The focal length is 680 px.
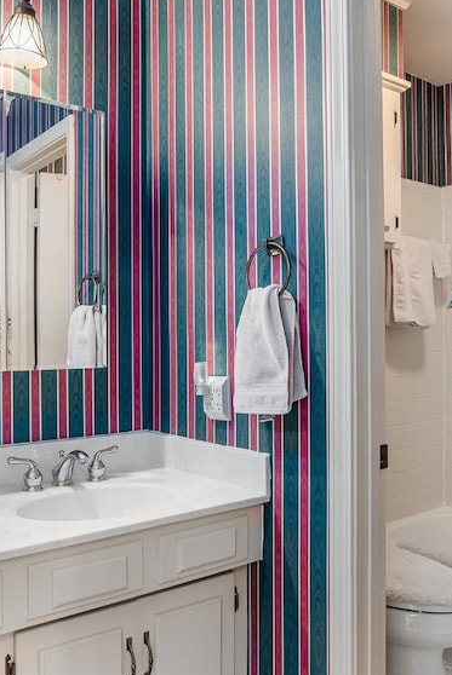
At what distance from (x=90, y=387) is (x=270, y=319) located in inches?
29.4

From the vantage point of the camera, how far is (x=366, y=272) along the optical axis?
1.72 meters

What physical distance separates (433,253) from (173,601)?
6.87 ft

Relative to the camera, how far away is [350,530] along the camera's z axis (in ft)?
5.57

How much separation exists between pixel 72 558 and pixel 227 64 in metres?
1.48

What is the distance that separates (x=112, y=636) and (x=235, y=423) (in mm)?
692

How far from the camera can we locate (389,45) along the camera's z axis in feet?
8.78

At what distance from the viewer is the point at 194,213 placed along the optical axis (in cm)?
218

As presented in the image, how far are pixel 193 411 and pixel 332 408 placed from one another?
23.7 inches

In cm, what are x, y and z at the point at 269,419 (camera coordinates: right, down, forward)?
(12, 23, 191)

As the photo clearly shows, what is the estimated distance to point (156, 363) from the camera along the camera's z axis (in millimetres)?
2363

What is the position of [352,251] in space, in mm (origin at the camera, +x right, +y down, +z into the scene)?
(307, -213, 1695)

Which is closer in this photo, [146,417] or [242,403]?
[242,403]

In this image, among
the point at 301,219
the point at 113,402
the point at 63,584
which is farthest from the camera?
the point at 113,402

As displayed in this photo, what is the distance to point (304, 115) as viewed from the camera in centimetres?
182

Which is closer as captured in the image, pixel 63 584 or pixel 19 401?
pixel 63 584

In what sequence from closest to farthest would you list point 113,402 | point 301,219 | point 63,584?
point 63,584, point 301,219, point 113,402

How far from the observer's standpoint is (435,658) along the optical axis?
2.27m

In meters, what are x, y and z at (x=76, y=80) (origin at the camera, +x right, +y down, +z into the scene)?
(-0.49, -0.85, 2.20)

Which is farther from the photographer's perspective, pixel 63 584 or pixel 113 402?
pixel 113 402

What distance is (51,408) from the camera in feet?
7.01

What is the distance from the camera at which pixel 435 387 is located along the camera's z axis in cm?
343

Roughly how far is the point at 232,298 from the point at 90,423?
25.6 inches
